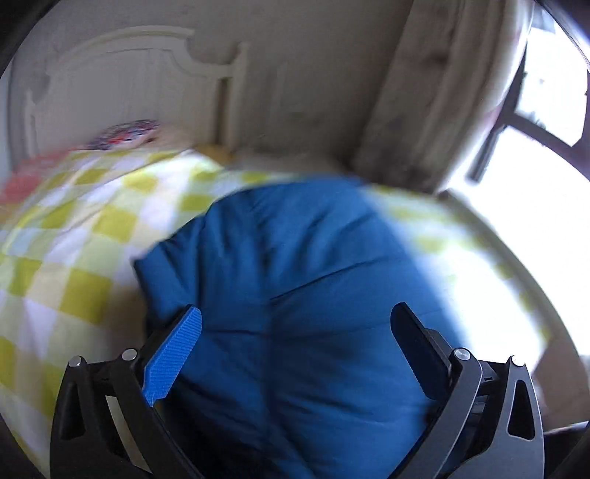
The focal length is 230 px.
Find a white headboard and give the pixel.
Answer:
(129,81)

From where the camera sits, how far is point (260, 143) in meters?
1.122

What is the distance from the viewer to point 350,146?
1255mm

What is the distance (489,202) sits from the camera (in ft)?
2.658

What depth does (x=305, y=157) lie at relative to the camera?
114.4 centimetres

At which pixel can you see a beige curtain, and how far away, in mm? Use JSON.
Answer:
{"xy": [435, 103], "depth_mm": 671}

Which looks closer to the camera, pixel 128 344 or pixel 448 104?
pixel 128 344

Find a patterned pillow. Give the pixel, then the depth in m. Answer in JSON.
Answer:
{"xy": [125, 135], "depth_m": 0.624}

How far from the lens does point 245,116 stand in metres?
1.017

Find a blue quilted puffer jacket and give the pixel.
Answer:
(295, 240)

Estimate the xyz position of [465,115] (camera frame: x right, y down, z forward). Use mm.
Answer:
(573, -438, 522)

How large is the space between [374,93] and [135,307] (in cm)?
139.8

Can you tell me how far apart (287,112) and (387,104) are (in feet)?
1.667

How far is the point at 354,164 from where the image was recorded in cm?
107.1

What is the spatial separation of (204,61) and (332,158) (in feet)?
2.956

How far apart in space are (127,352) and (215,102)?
117.3 centimetres

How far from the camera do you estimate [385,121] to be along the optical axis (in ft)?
2.978

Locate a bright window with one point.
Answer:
[535,129]

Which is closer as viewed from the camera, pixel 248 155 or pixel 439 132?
pixel 439 132

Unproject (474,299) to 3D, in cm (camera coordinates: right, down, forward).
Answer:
(33.3, 10.1, 32.6)

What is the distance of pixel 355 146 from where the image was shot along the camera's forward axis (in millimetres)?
1257

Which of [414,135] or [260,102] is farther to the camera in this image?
[260,102]
